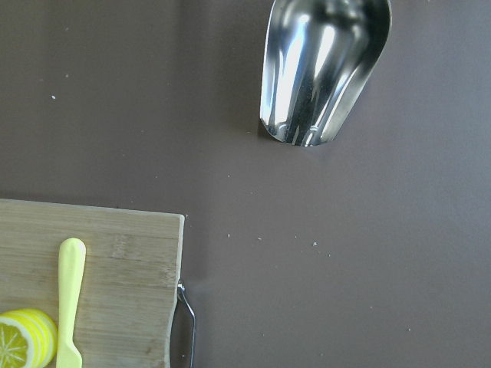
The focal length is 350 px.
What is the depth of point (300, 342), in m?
0.33
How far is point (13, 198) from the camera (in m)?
0.33
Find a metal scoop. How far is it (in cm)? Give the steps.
Pixel: (324, 44)
Opposite edges: (263, 66), (369, 75)
Size in the image = sqrt((369 - 263)**2 + (75 - 66)**2) = 106 px
Real size ~ 9.1 cm
Depth = focal length * real size / size in the image = 350 * 9.1 / 106 = 30.0 cm
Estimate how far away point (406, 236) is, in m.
0.33
